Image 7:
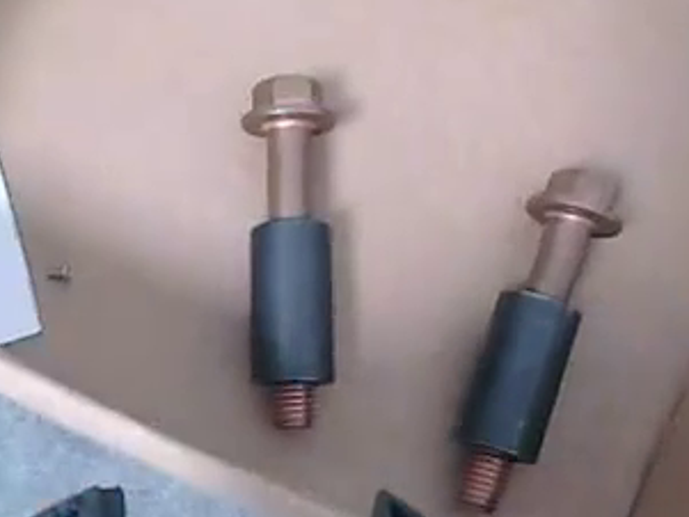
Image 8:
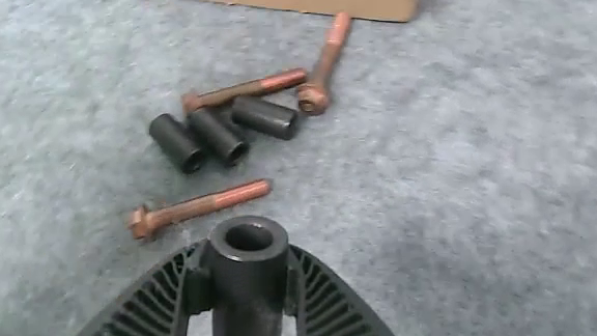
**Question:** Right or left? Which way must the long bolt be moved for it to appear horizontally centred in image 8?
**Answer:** right

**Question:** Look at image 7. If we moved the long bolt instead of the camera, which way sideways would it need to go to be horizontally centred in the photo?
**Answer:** left

